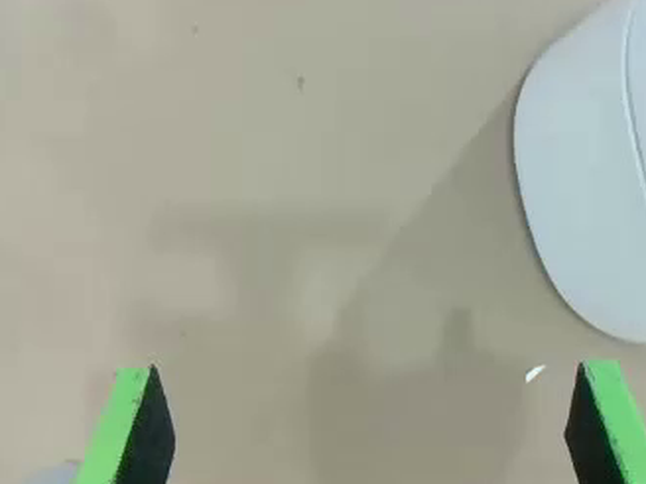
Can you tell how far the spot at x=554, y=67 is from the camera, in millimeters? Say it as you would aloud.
two hundred twenty-seven millimetres

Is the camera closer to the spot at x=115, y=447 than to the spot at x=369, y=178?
yes

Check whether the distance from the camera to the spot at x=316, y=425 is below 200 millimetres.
no

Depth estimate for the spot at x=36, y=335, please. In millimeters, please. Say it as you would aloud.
two hundred thirty-nine millimetres

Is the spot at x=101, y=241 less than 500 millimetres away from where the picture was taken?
yes

